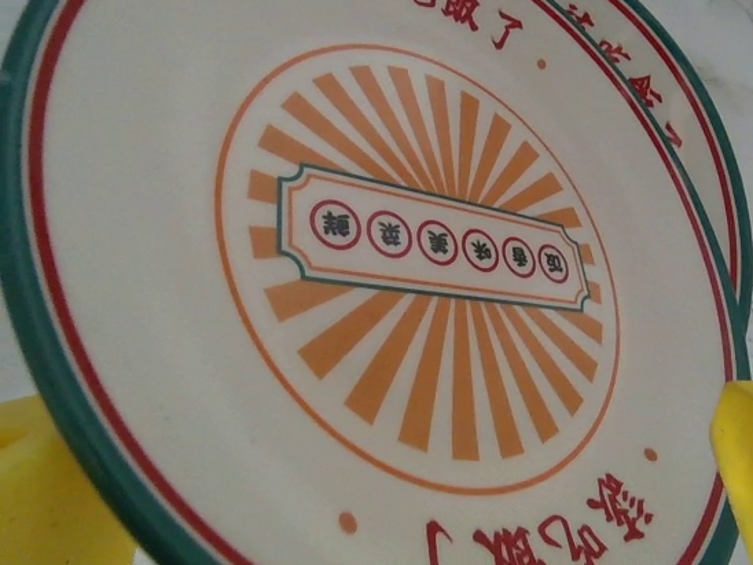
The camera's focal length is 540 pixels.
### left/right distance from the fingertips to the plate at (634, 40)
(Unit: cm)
right: 7.2 centimetres

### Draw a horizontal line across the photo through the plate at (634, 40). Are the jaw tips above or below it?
below

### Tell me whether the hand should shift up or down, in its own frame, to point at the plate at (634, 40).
up

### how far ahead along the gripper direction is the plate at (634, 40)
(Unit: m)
0.150 metres

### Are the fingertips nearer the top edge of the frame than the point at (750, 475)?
yes

